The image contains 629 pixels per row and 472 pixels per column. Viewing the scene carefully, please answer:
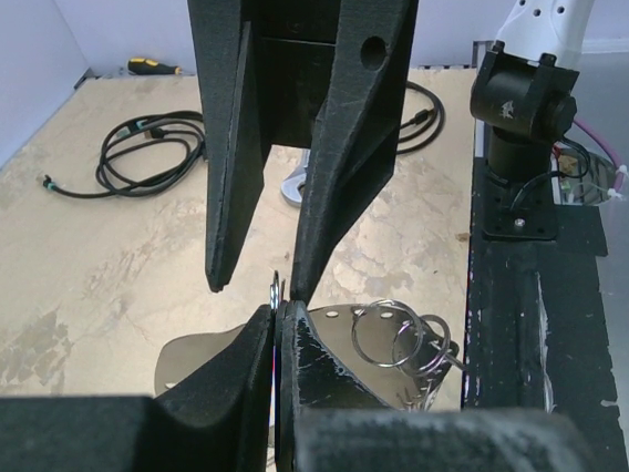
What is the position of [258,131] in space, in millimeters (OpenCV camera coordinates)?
(-20, -37, 166)

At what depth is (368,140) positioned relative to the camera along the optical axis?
0.156m

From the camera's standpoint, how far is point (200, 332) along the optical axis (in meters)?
0.472

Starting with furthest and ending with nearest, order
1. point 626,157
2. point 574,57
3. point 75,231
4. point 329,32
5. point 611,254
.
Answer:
point 75,231 → point 626,157 → point 611,254 → point 574,57 → point 329,32

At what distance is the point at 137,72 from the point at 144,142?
0.860 ft

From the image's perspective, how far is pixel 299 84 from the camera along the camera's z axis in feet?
0.563

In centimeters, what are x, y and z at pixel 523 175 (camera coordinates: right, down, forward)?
(21.6, -6.3, 49.4)

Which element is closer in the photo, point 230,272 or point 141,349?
point 230,272

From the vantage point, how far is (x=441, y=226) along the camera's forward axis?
51.2 cm

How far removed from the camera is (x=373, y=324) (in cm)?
43.8

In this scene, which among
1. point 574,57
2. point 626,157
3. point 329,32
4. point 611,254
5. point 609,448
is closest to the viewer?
point 329,32

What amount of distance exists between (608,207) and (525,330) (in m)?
0.174

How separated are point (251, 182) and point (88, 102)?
0.798 m

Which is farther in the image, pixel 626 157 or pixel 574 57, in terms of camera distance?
pixel 626 157

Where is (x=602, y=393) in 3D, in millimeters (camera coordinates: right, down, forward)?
(222, 121, 367)

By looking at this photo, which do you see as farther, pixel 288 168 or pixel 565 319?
pixel 288 168

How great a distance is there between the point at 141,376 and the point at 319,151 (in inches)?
15.19

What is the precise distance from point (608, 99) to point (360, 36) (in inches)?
23.30

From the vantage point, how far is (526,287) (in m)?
0.441

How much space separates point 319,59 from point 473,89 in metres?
0.331

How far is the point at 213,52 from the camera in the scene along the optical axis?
0.146m

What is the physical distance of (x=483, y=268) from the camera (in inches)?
18.36

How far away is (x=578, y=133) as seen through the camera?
1.852 feet
